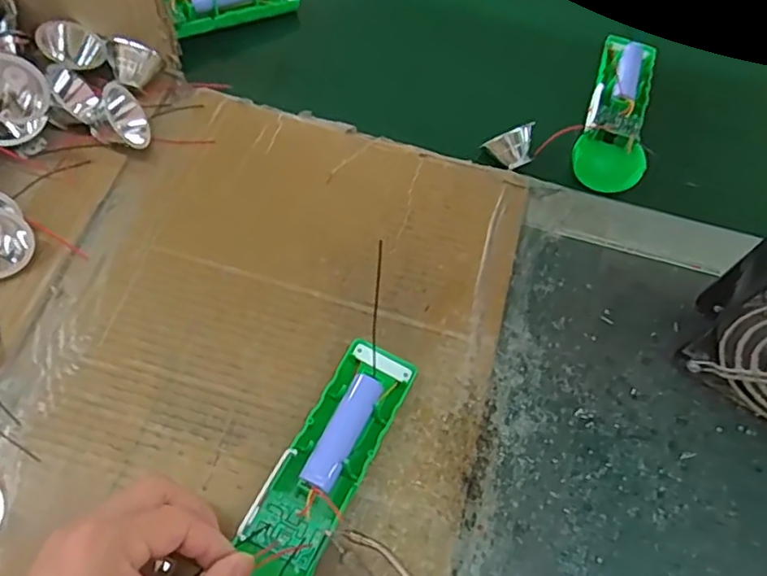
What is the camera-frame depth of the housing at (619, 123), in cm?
47.6
